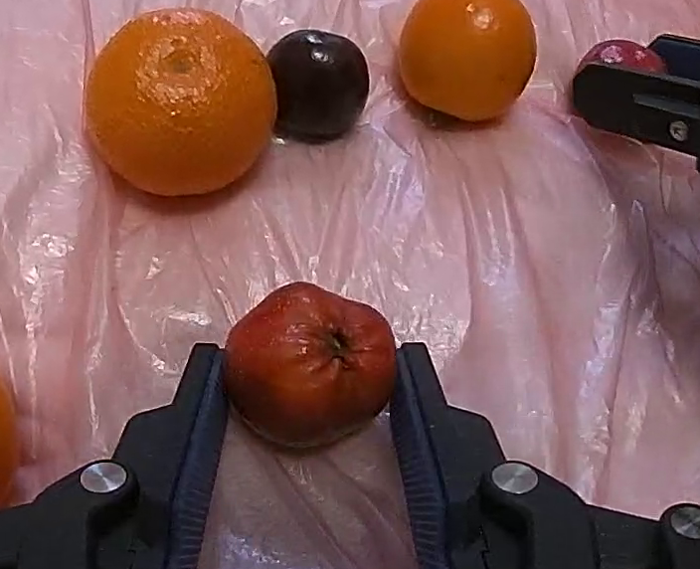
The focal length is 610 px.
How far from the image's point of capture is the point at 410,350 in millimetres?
113

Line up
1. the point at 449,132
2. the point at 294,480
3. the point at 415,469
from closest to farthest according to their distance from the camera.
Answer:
the point at 415,469 → the point at 294,480 → the point at 449,132

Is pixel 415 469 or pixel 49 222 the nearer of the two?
pixel 415 469

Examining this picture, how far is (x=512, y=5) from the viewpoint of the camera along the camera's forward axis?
15.3 centimetres

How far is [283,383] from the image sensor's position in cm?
10.2

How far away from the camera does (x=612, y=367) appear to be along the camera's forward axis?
13.1 cm

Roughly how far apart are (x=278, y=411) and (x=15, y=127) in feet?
0.301

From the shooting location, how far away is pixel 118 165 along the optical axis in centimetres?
12.7

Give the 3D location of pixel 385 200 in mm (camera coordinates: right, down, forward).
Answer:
(9, -21, 150)

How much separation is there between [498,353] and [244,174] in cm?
7.4

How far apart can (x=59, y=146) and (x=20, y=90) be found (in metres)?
0.020

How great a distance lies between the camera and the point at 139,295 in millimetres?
125

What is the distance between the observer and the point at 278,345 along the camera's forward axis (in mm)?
103

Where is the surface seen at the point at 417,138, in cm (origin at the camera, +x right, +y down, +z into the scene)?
(1.9, -3.9, 16.2)

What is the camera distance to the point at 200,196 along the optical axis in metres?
0.140

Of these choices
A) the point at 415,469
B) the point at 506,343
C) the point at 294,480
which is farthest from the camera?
the point at 506,343

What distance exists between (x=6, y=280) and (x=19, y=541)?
6.6 cm

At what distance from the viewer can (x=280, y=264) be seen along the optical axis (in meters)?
0.136

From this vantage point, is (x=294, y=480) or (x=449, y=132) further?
(x=449, y=132)

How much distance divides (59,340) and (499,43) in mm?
131

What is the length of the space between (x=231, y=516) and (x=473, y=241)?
85 millimetres

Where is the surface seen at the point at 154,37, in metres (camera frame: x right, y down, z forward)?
(-0.043, -0.053, 0.121)

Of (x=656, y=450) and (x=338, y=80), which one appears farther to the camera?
(x=338, y=80)
